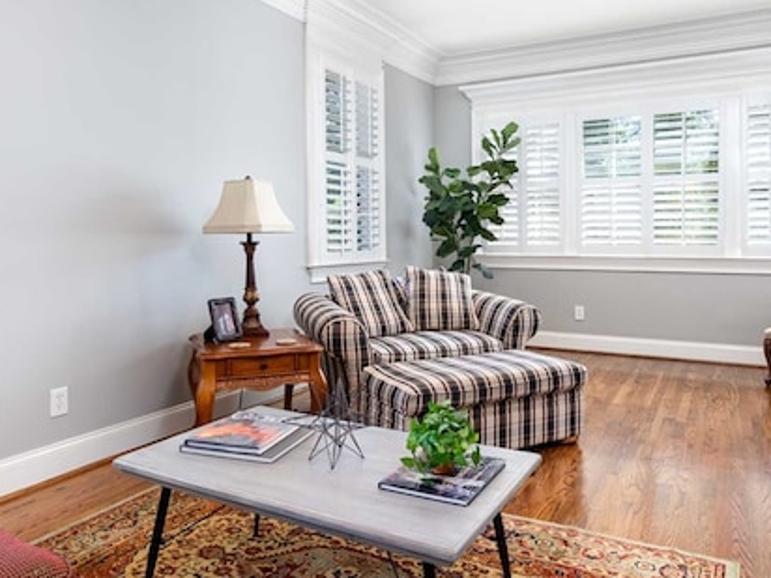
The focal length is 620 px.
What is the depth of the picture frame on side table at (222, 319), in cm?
306.4
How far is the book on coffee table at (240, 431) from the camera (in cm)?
192.7
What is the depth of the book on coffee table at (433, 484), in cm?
157.7
